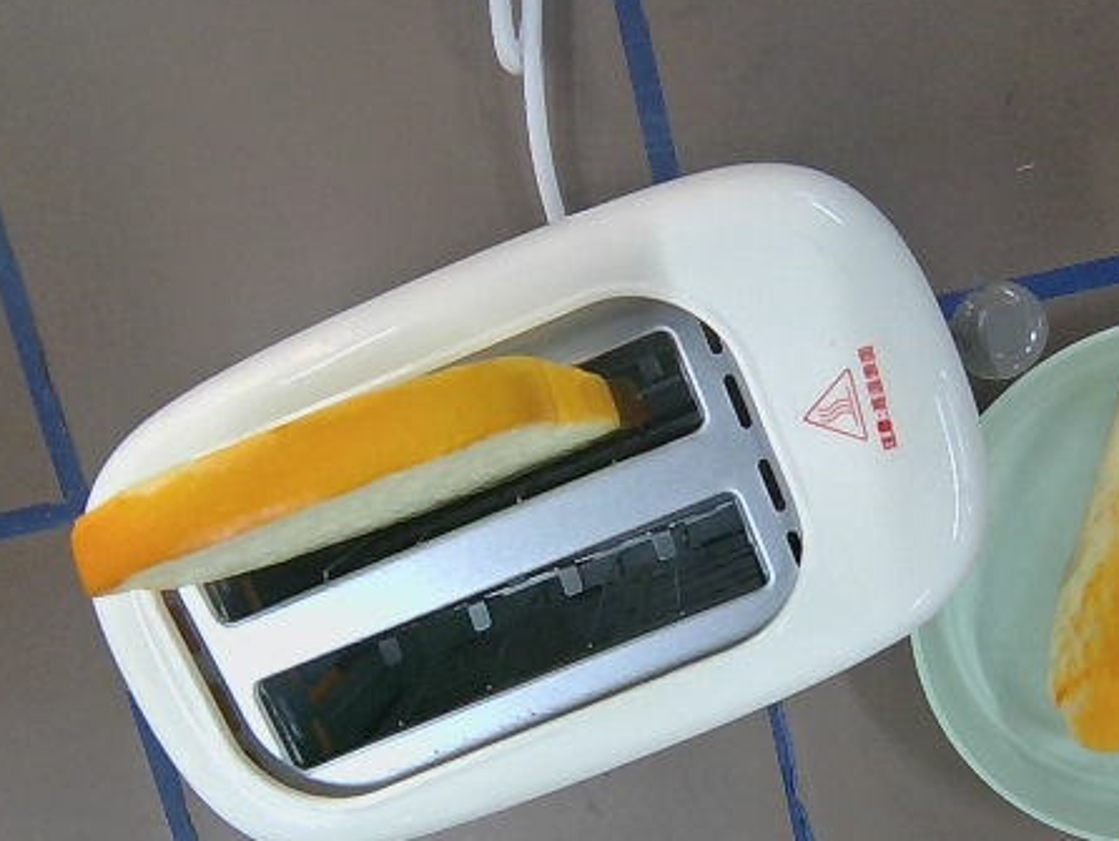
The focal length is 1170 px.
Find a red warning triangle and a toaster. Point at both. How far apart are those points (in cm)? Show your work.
Red warning triangle: at (839, 415), depth ≈ 27.4 cm
Toaster: at (267, 691), depth ≈ 29.6 cm
Gap in the image plane ≈ 15.7 cm
Depth gap = 29.6 - 27.4 = 2.2 cm
Total distance = √(gap in the image plane² + depth gap²) = √(15.7² + 2.2²) = 15.9 cm
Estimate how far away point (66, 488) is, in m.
0.443
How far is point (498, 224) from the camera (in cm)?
42.2
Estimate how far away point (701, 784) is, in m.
0.464
